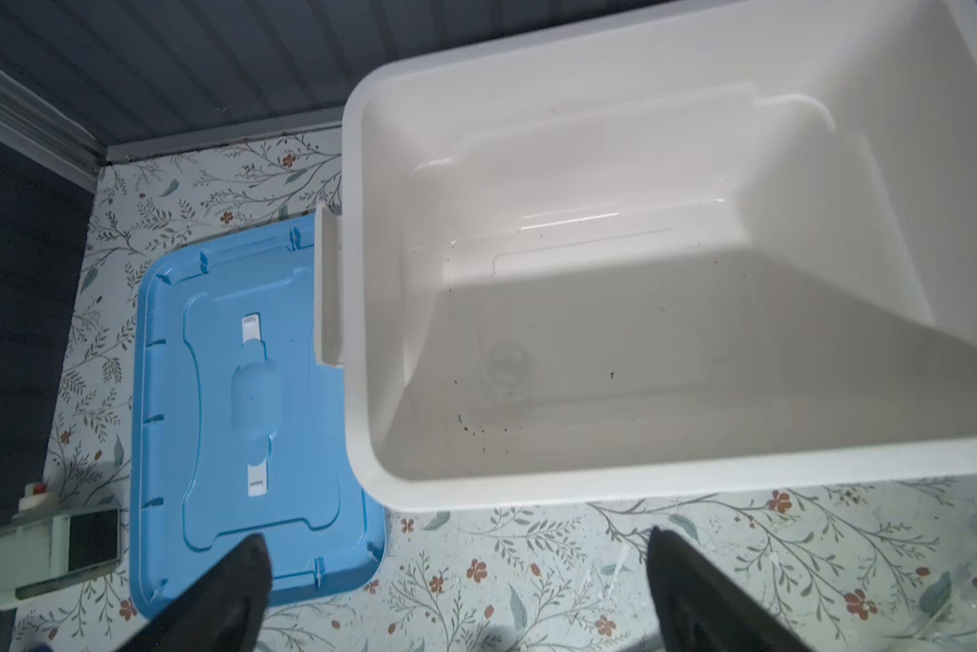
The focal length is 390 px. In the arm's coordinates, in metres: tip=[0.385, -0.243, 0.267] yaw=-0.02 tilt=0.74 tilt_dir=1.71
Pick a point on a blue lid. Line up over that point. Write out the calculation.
Blue lid: at (241, 466)
Spot straight below the gripper: (481, 506)
Error right in the picture: about -0.240 m
Error up in the picture: about 0.009 m
Picture right, in the arm's axes = (cos(yaw), sin(yaw)) = (cos(-0.02), sin(-0.02)) = (1.000, -0.020)
Picture up, in the arm's axes = (-sin(yaw), cos(yaw)) = (0.020, 1.000)
Move = error right * picture right + error up * picture up = -0.240 * (1.000, -0.020) + 0.009 * (0.020, 1.000) = (-0.240, 0.014) m
New position = tip + move = (0.385, -0.243) + (-0.240, 0.014) = (0.145, -0.229) m
Distance to move = sqrt((-0.240)^2 + 0.014^2) = 0.240 m
Lined up before moving (within 0.02 m)? 0.240 >= 0.02, so no
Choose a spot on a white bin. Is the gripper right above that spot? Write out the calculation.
White bin: at (670, 272)
Spot straight below the gripper: (481, 506)
Error right in the picture: about 0.164 m
Error up in the picture: about 0.165 m
Picture right, in the arm's axes = (cos(yaw), sin(yaw)) = (cos(-0.02), sin(-0.02)) = (1.000, -0.020)
Picture up, in the arm's axes = (-sin(yaw), cos(yaw)) = (0.020, 1.000)
Move = error right * picture right + error up * picture up = 0.164 * (1.000, -0.020) + 0.165 * (0.020, 1.000) = (0.167, 0.162) m
New position = tip + move = (0.385, -0.243) + (0.167, 0.162) = (0.552, -0.081) m
Distance to move = sqrt(0.167^2 + 0.162^2) = 0.233 m
Lined up (within 0.02 m)? 0.233 >= 0.02, so no
